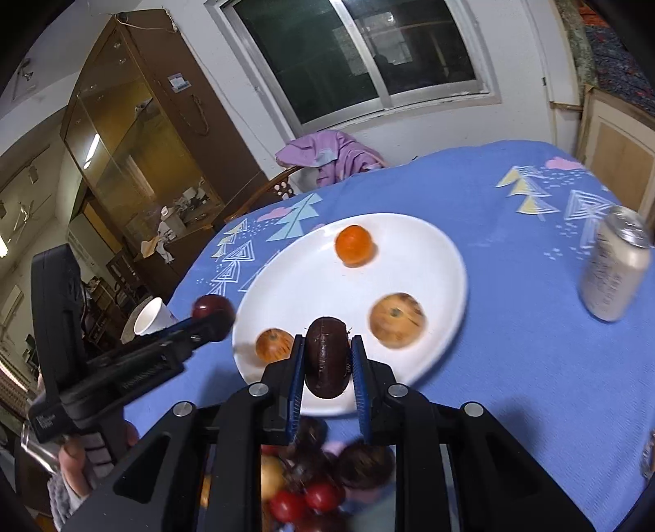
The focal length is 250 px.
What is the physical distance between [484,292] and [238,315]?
27.9 cm

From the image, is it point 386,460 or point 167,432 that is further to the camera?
point 386,460

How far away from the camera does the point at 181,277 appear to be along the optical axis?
1.408 m

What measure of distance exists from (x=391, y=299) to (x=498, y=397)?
0.125 meters

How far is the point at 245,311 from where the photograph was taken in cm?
30.3

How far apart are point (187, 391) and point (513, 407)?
37.9 cm

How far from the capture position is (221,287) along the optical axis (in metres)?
0.443

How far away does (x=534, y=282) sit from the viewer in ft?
0.635

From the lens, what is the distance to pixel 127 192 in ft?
4.057

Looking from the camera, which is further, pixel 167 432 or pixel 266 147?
pixel 266 147

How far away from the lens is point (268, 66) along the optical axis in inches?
39.88

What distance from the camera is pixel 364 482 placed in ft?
0.437

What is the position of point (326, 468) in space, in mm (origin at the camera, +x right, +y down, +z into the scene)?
(-2, 140, 147)

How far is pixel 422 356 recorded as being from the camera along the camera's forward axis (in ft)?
0.586

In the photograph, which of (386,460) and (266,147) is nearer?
(386,460)

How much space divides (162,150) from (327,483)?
144.7 centimetres

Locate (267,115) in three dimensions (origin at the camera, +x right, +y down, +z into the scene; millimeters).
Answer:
(-335, -895, 1138)
